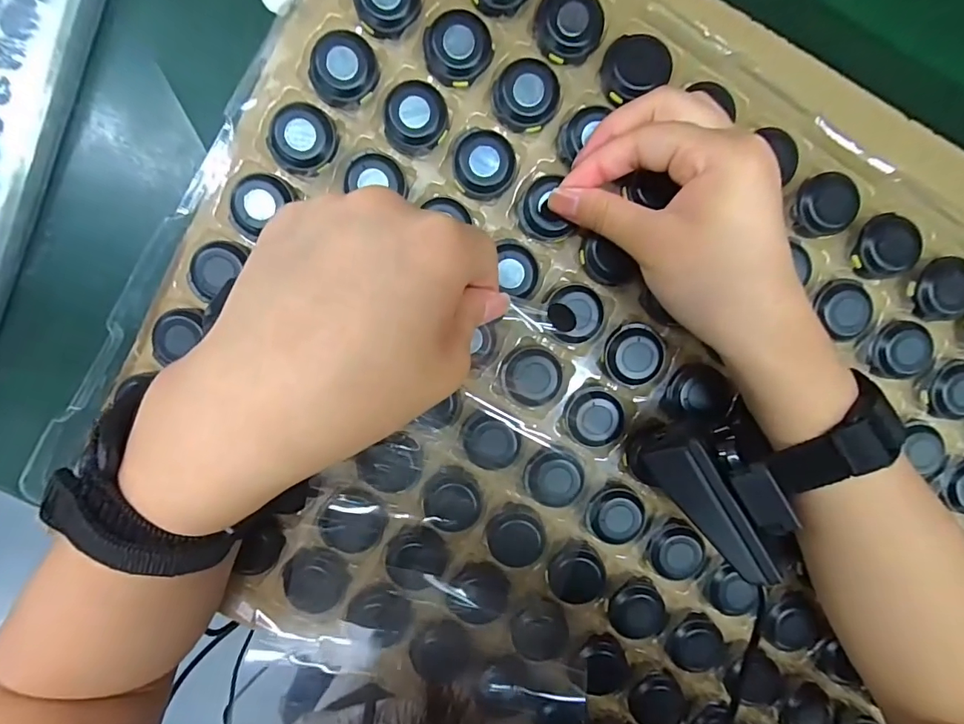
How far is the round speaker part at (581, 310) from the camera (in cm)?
22.5
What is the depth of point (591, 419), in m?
0.228
